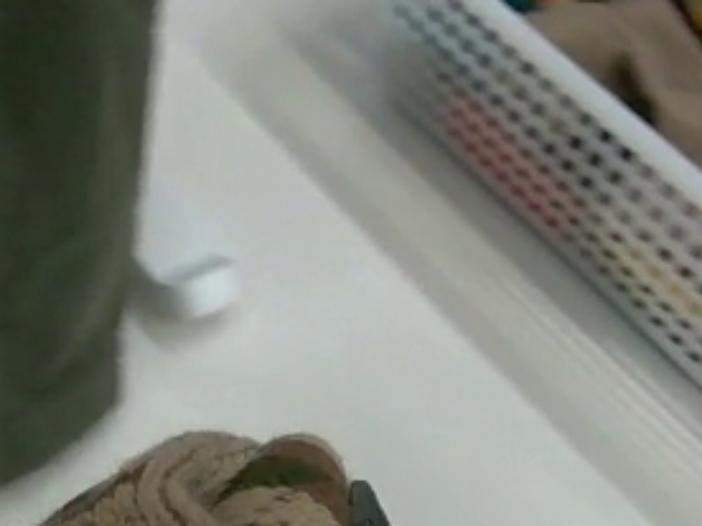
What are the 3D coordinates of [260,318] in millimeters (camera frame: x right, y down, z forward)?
(-36, 23, 395)

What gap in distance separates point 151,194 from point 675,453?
235 millimetres

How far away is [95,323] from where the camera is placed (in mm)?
306

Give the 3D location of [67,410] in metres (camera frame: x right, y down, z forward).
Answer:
(-0.091, 0.047, 0.312)

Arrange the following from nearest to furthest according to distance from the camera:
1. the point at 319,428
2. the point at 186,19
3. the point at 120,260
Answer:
the point at 120,260
the point at 319,428
the point at 186,19

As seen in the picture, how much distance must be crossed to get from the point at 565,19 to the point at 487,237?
0.098 meters

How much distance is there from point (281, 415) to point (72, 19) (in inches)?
7.56

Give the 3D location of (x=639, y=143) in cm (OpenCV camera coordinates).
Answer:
(9.7, -4.0, 34.6)

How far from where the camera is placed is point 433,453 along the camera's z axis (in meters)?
0.370

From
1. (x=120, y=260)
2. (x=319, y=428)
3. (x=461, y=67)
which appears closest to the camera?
(x=120, y=260)

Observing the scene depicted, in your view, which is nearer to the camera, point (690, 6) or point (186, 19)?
point (690, 6)

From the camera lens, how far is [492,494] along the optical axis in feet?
1.194

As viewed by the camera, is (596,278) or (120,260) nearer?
(120,260)

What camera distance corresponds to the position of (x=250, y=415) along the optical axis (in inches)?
14.32

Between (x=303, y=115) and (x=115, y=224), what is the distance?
0.219m

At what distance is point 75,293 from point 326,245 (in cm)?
16.5

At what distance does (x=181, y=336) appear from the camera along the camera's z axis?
0.380 metres

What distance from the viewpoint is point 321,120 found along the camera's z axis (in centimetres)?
48.4

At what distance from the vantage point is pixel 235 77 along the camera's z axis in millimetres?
491

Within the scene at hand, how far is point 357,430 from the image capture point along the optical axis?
0.370 meters

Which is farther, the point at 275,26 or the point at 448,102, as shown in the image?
the point at 275,26

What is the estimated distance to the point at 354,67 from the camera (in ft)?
1.696
